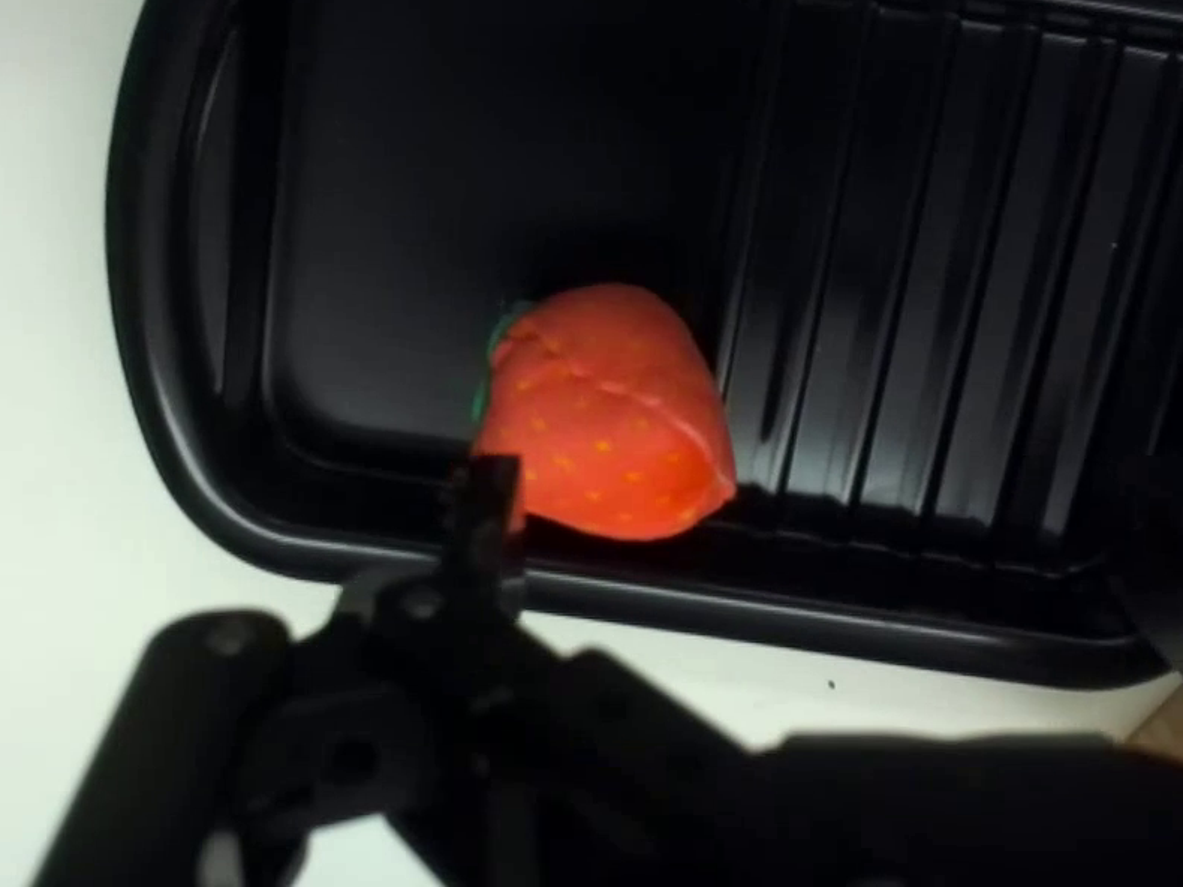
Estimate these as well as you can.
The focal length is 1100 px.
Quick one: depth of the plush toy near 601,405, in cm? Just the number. 20.6
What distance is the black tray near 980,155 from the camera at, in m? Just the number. 0.242
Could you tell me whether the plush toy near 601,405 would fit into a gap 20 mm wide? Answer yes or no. No
